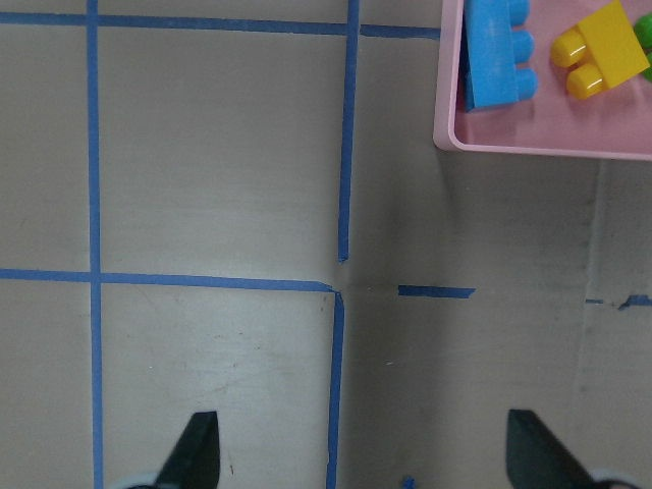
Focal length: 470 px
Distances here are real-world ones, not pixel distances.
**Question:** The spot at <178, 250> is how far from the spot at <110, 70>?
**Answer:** Approx. 17.9 centimeters.

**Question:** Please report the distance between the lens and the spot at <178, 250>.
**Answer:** Approx. 46.0 centimeters.

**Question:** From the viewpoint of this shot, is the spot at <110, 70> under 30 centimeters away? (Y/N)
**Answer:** N.

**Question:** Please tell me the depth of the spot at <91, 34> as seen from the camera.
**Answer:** Approx. 43.6 centimeters.

